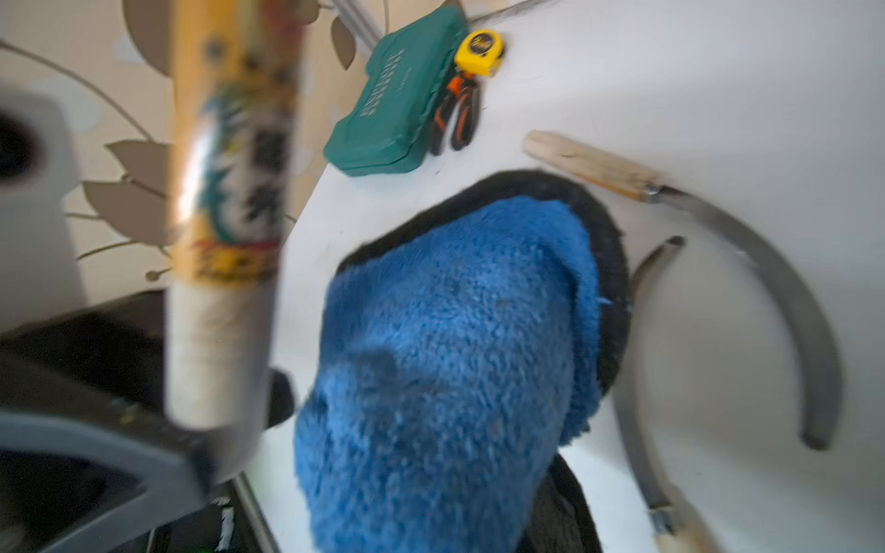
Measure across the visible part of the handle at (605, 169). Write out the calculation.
Real size ≈ 12.8 cm
Opposite edges: (525, 138), (649, 187)
Size in the image = √((649 − 525)² + (187 − 138)²) = 133 px
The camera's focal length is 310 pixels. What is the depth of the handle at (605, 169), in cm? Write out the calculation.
Depth = focal length × real size / size in the image = 310 × 12.8 / 133 = 29.8 cm
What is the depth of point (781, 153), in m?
0.21
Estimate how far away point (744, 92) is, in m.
0.24
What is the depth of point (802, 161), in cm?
20.3
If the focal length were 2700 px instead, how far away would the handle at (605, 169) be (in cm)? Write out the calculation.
Depth = focal length × real size / size in the image = 2700 × 12.8 / 133 = 259.8 cm
